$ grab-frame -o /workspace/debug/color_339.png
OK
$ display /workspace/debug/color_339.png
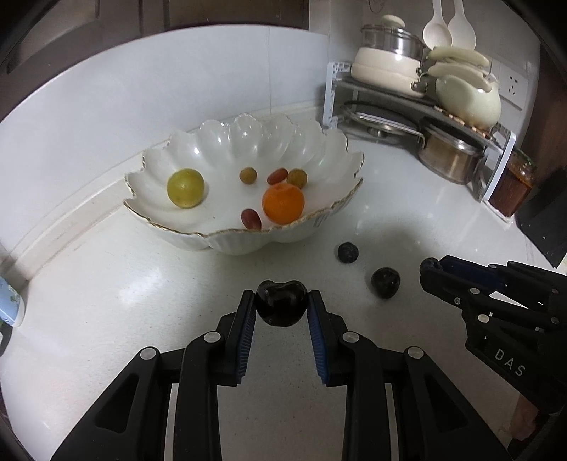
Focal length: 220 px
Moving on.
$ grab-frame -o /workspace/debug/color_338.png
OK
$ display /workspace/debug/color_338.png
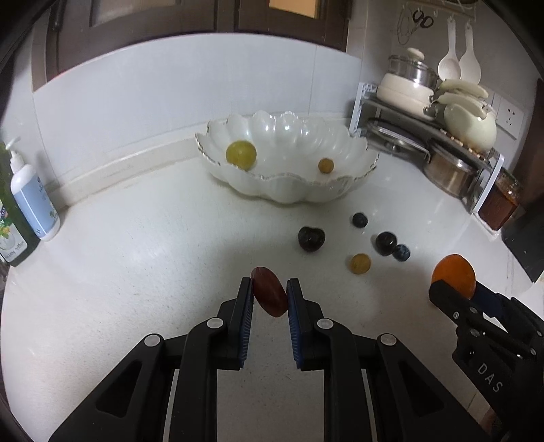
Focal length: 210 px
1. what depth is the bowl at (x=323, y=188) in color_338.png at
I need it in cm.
22.5
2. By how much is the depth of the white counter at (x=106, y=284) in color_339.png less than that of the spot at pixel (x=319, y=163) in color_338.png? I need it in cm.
14.2
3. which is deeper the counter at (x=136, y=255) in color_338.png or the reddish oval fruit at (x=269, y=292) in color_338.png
counter
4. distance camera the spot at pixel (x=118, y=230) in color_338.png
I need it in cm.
23.3
